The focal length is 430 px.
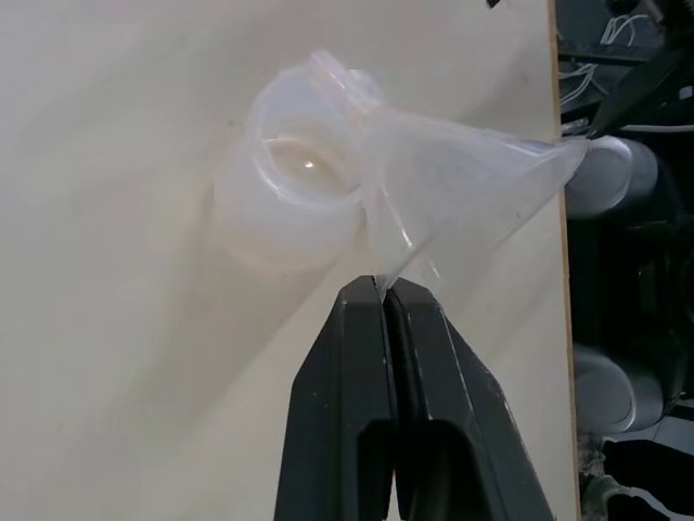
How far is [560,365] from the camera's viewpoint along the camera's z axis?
0.311 metres

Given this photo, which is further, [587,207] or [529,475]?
[587,207]

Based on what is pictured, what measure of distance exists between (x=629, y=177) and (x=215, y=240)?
52.0 cm

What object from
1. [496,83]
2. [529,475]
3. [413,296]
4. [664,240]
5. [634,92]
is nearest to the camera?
[529,475]

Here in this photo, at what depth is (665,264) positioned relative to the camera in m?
0.477

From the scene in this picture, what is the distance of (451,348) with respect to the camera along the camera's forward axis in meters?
0.068

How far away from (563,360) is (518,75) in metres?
0.215

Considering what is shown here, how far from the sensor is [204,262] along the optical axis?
248 mm

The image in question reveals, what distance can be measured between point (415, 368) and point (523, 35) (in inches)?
13.42

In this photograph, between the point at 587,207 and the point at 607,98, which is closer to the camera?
the point at 607,98

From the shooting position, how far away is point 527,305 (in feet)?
1.001

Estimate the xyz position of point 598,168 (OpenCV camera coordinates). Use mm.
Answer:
(328, -122, 546)

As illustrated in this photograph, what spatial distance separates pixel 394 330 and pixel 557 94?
0.328 meters

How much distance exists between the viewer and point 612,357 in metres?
0.500

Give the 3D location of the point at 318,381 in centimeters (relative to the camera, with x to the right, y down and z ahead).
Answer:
(-0.4, 1.8, 6.4)

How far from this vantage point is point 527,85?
1.047 ft

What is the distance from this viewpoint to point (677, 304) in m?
0.463
